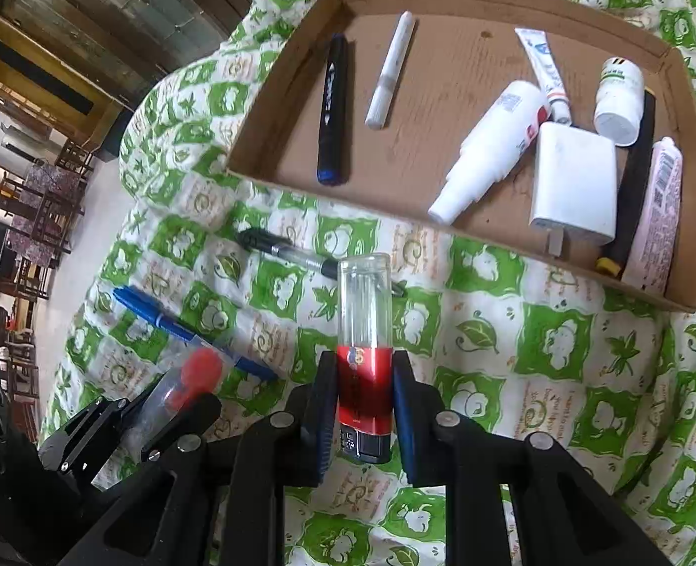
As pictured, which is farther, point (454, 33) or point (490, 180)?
point (454, 33)

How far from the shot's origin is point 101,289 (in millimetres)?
193

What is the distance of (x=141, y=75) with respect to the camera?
4.484 feet

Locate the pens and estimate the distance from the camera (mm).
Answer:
(285,255), 211 mm

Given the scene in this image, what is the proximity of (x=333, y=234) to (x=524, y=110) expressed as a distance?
5.55 inches

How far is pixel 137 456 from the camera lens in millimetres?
125

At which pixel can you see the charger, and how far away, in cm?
(573,185), 11.4 cm

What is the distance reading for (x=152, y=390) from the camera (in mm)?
148

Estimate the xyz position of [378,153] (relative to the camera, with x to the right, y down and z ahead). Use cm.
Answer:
(1.9, -8.3, 18.6)

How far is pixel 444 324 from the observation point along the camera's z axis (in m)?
0.161

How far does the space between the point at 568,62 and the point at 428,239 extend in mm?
178

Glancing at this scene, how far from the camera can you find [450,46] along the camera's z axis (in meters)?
0.173

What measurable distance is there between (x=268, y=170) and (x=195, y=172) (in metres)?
0.072

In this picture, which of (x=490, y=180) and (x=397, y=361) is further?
(x=490, y=180)

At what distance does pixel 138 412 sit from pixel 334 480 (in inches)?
4.81

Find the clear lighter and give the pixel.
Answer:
[366, 333]

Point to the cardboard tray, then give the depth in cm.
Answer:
[285,87], 20.4 cm

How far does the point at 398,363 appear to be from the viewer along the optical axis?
107 millimetres

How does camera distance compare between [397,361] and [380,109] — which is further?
[380,109]

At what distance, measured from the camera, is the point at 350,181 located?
19.2 centimetres

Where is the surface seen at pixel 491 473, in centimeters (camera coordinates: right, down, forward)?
(3.2, 4.4, 5.5)
